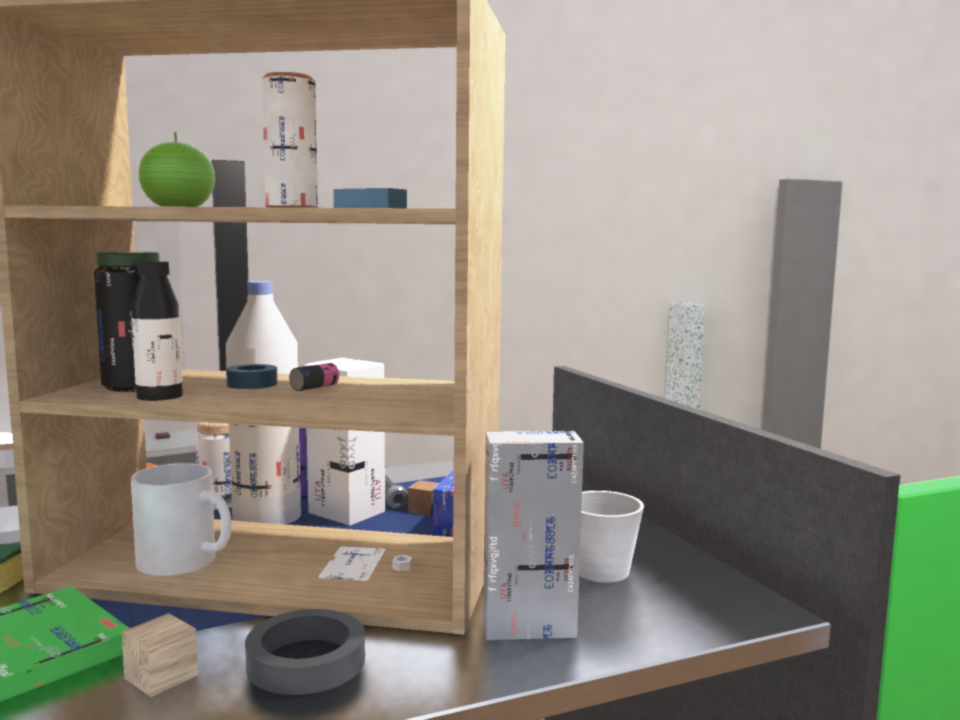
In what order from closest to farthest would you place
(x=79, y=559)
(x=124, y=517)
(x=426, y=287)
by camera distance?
(x=79, y=559) → (x=124, y=517) → (x=426, y=287)

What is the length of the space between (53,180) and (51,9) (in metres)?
0.171

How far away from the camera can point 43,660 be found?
2.189 feet

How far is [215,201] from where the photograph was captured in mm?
3286

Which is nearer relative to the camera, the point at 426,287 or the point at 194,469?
the point at 194,469

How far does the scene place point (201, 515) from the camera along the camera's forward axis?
86.1 centimetres

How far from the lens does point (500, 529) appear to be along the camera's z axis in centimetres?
73.1

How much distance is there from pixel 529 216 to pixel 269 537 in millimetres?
3221

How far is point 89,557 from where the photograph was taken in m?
0.892

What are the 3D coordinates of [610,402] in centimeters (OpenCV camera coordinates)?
(20.2, 6.6, 123.4)

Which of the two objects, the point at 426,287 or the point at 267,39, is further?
the point at 426,287

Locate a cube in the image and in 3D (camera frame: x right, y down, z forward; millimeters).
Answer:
(421,498), at (-79, 186, 1071)

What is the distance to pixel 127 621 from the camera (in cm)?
77.1

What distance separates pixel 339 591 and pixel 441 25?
57.7cm

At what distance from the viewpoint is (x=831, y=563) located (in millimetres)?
843

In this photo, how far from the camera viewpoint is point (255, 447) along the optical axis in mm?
1000

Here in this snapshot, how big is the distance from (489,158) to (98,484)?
584mm

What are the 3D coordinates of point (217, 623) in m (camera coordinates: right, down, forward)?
(-0.253, 0.254, 0.769)
